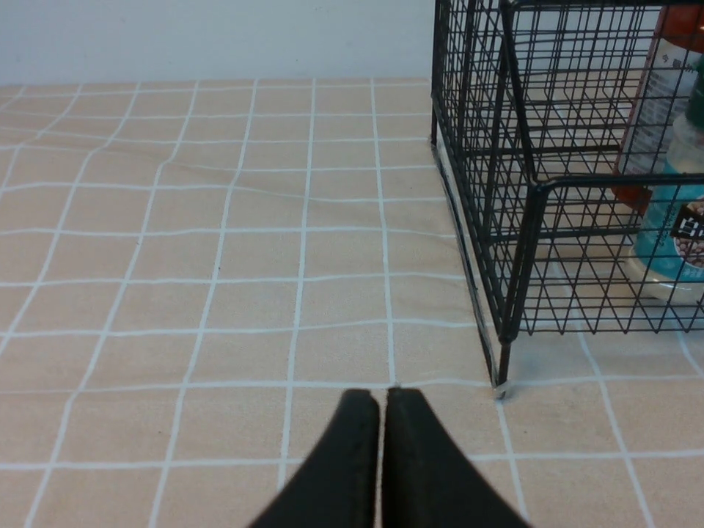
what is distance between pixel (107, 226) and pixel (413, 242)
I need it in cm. 18.7
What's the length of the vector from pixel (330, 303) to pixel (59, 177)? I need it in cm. 22.3
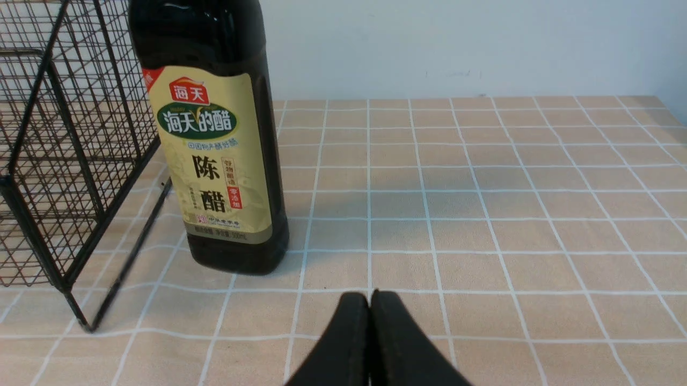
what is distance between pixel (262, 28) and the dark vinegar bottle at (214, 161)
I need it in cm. 7.7
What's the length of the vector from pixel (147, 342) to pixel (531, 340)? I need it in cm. 23.3
